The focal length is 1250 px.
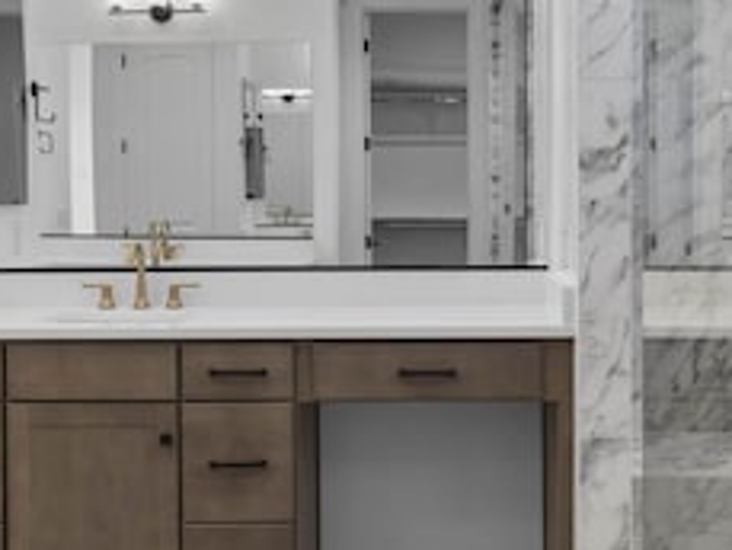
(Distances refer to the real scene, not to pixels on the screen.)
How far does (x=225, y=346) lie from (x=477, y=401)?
73 centimetres

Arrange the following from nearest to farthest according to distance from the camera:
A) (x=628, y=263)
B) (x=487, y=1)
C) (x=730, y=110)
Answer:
(x=730, y=110) → (x=628, y=263) → (x=487, y=1)

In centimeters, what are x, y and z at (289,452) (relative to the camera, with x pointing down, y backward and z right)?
(44, -318, -19)

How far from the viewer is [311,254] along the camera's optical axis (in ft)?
12.5

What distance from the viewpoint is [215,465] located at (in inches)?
126

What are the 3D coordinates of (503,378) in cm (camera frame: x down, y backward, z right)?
(26, -315, 35)

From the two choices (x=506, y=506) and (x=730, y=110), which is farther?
(x=506, y=506)

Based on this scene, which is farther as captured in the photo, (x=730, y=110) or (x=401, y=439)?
(x=401, y=439)

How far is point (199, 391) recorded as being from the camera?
320 cm

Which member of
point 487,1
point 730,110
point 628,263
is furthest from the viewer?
point 487,1

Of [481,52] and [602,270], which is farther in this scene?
[481,52]

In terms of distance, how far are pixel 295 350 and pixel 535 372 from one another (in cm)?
61

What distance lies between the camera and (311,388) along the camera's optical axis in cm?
319

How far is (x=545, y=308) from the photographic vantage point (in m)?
3.54

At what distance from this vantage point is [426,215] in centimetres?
375

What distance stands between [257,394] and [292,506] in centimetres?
30

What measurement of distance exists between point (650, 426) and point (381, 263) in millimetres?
1719

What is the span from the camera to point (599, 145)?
2.99m

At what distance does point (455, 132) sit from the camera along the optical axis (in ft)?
12.2

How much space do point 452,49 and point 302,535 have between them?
149 cm

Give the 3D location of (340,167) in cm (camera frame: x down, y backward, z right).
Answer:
(-33, -377, -7)

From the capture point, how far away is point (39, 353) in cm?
321

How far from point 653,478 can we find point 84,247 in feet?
7.31
